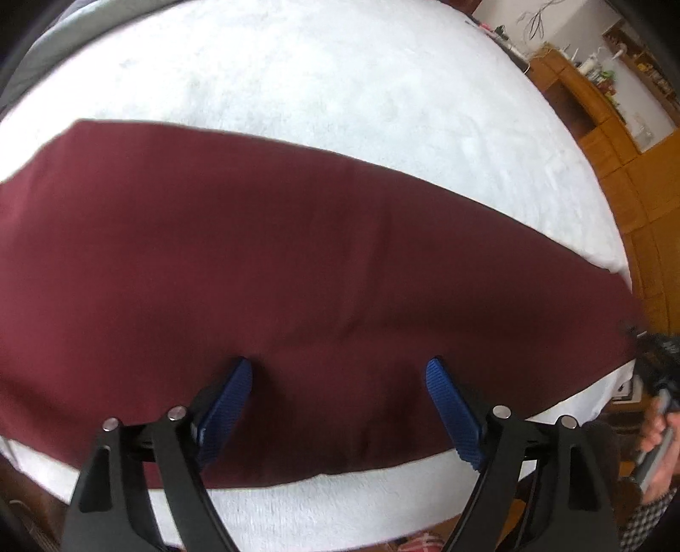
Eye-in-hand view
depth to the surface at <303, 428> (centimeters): 12.2
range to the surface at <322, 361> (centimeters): 13.3
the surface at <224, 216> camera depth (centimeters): 12.4
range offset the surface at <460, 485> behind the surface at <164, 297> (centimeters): 2.8
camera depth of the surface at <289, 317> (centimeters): 12.9
